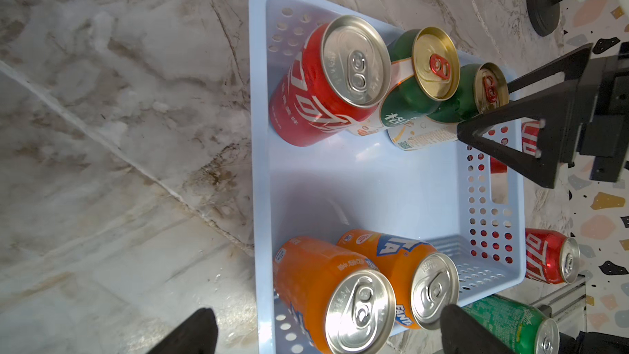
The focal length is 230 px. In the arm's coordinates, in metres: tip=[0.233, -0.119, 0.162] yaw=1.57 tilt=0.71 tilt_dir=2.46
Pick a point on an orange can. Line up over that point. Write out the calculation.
Orange can: at (335, 292)
Going straight down, the gripper lands at: (255, 251)
Offset right in the picture: about 0.026 m
Offset up in the picture: about -0.006 m
Picture right, in the arm's axes = (cos(yaw), sin(yaw)) = (cos(1.57), sin(1.57)) = (0.001, 1.000)
Picture up, in the arm's axes = (-sin(yaw), cos(yaw)) = (-1.000, 0.001)
Move = offset right * picture right + offset up * picture up = 0.026 * (0.001, 1.000) + (-0.006) * (-1.000, 0.001) = (0.006, 0.026) m
Goal = tip + move = (0.233, -0.119) + (0.006, 0.026) = (0.239, -0.093) m
Distance to move = sqrt(0.006^2 + 0.026^2) = 0.027 m
Lined up before moving (within 0.02 m)? 0.027 >= 0.02, so no
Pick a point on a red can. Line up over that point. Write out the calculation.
Red can: at (332, 87)
Going straight down, the gripper lands at: (255, 251)
Offset right in the picture: about 0.021 m
Offset up in the picture: about 0.109 m
Picture right, in the arm's axes = (cos(yaw), sin(yaw)) = (cos(1.57), sin(1.57)) = (0.001, 1.000)
Picture up, in the arm's axes = (-sin(yaw), cos(yaw)) = (-1.000, 0.001)
Move = offset right * picture right + offset up * picture up = 0.021 * (0.001, 1.000) + 0.109 * (-1.000, 0.001) = (-0.109, 0.021) m
Goal = tip + move = (0.233, -0.119) + (-0.109, 0.021) = (0.124, -0.098) m
Distance to move = sqrt((-0.109)^2 + 0.021^2) = 0.111 m
Lined up before moving (within 0.02 m)? 0.111 >= 0.02, so no
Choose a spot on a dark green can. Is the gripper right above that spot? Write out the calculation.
Dark green can: at (519, 325)
Going straight down, the gripper lands at: (255, 251)
Offset right in the picture: about 0.275 m
Offset up in the picture: about -0.087 m
Picture right, in the arm's axes = (cos(yaw), sin(yaw)) = (cos(1.57), sin(1.57)) = (0.001, 1.000)
Picture up, in the arm's axes = (-sin(yaw), cos(yaw)) = (-1.000, 0.001)
Move = offset right * picture right + offset up * picture up = 0.275 * (0.001, 1.000) + (-0.087) * (-1.000, 0.001) = (0.087, 0.275) m
Goal = tip + move = (0.233, -0.119) + (0.087, 0.275) = (0.320, 0.156) m
Distance to move = sqrt(0.087^2 + 0.275^2) = 0.288 m
Lined up (within 0.02 m)? 0.288 >= 0.02, so no
